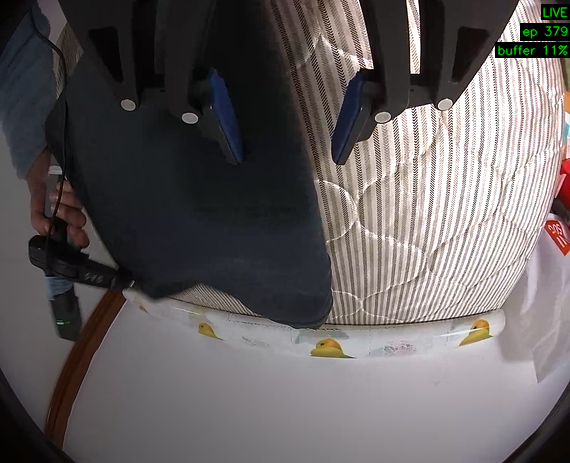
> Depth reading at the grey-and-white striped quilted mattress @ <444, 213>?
roughly 15.9cm
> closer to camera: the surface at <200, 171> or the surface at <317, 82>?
the surface at <317, 82>
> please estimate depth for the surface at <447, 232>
roughly 16.8cm
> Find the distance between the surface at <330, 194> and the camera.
roughly 18.0cm
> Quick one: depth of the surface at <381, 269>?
roughly 21.6cm
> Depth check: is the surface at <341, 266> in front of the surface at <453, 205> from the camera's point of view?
no
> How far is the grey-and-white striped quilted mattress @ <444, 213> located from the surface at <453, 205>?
roughly 1.1cm
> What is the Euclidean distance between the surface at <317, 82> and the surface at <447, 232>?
roughly 17.5cm
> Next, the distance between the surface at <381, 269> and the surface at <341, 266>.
roughly 4.4cm
